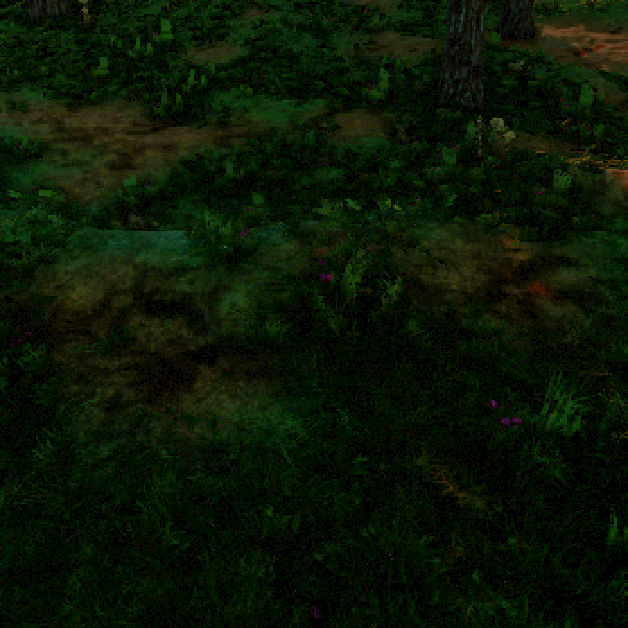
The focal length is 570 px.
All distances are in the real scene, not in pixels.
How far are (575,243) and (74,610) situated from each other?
445 centimetres

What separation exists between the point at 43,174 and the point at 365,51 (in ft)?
23.7

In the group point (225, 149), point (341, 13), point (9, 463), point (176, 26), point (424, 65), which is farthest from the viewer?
point (341, 13)

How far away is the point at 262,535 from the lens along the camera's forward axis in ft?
9.31

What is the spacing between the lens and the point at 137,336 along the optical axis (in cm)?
407

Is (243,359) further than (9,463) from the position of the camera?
Yes

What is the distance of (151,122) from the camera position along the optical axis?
10.4 meters

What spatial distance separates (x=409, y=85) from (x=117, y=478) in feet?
32.2

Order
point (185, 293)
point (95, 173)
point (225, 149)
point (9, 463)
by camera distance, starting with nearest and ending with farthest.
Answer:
point (9, 463), point (185, 293), point (95, 173), point (225, 149)

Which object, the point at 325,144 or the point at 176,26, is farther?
the point at 176,26

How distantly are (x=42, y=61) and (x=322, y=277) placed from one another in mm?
11670

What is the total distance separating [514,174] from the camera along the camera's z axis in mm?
6009

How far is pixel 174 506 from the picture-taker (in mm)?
3010

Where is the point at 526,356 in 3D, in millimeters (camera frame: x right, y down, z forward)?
(1301, 243, 3756)

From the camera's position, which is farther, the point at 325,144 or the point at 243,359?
the point at 325,144

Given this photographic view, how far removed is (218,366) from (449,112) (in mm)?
7642

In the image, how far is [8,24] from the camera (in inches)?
543

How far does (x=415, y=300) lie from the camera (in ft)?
14.1

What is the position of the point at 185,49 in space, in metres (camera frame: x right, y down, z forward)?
(-2.95, -6.08, 12.44)

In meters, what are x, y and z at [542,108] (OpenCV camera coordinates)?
(3.90, -3.58, 10.06)

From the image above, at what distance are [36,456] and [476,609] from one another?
95.2 inches

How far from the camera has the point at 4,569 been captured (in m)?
2.75

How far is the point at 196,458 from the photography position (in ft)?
10.7
